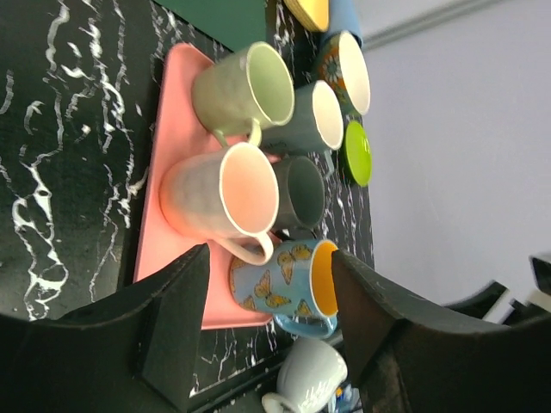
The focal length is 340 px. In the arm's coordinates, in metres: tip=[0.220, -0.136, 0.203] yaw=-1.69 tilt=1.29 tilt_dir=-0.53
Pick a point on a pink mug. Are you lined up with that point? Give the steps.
Pink mug: at (216, 194)
Spot straight below the gripper: (67, 262)
Error right in the image ≈ 0.072 m
Error up in the image ≈ 0.059 m
Image right, in the arm's axes = (cos(yaw), sin(yaw)) = (cos(-1.69), sin(-1.69)) = (-0.119, -0.993)
Image up, in the arm's axes = (-sin(yaw), cos(yaw)) = (0.993, -0.119)
Move = error right * image right + error up * image up = 0.072 * (-0.119, -0.993) + 0.059 * (0.993, -0.119) = (0.050, -0.079) m
Target = tip + move = (0.220, -0.136) + (0.050, -0.079) = (0.270, -0.215) m
Length of the move = sqrt(0.050^2 + (-0.079)^2) = 0.093 m
Lined up (within 0.02 m)? 0.093 >= 0.02, so no
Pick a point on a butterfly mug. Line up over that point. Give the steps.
Butterfly mug: at (284, 288)
Spot straight below the gripper: (67, 262)
Error right in the image ≈ 0.179 m
Error up in the image ≈ -0.020 m
Image right, in the arm's axes = (cos(yaw), sin(yaw)) = (cos(-1.69), sin(-1.69)) = (-0.119, -0.993)
Image up, in the arm's axes = (-sin(yaw), cos(yaw)) = (0.993, -0.119)
Move = error right * image right + error up * image up = 0.179 * (-0.119, -0.993) + (-0.020) * (0.993, -0.119) = (-0.041, -0.175) m
Target = tip + move = (0.220, -0.136) + (-0.041, -0.175) = (0.179, -0.311) m
Length of the move = sqrt((-0.041)^2 + (-0.175)^2) = 0.180 m
Lined up before the move (within 0.02 m)? 0.180 >= 0.02, so no
